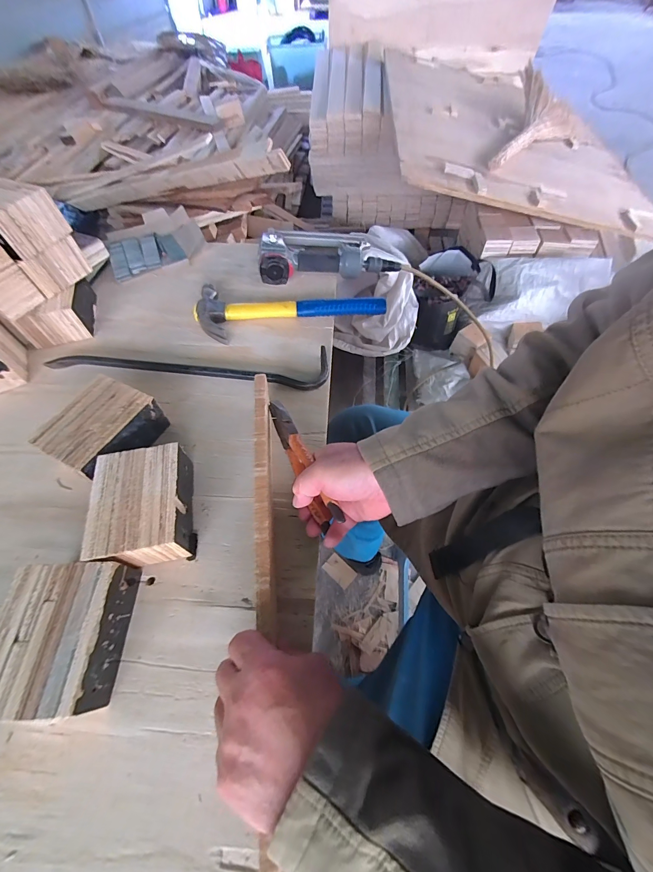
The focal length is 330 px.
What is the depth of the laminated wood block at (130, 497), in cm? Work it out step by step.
Edges: (139, 448), (139, 567)
Actual span across the view: about 13.9 cm
Span in pixels = 567 - 448 = 119 px
Distance from the camera = focal length * actual span / span in pixels = 330 * 13.9 / 119 = 38.5 cm
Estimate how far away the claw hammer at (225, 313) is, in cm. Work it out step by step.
Edges: (197, 301), (383, 314)
Actual span across the view: about 33.2 cm
Span in pixels = sqrt((383 - 197)^2 + (314 - 301)^2) = 186 px
Distance from the camera = focal length * actual span / span in pixels = 330 * 33.2 / 186 = 58.9 cm
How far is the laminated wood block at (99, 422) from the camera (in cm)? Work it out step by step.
Edges: (64, 465), (145, 393)
Actual span across the view: about 14.3 cm
Span in pixels = sqrt((145 - 64)^2 + (465 - 393)^2) = 108 px
Distance from the camera = focal length * actual span / span in pixels = 330 * 14.3 / 108 = 43.7 cm
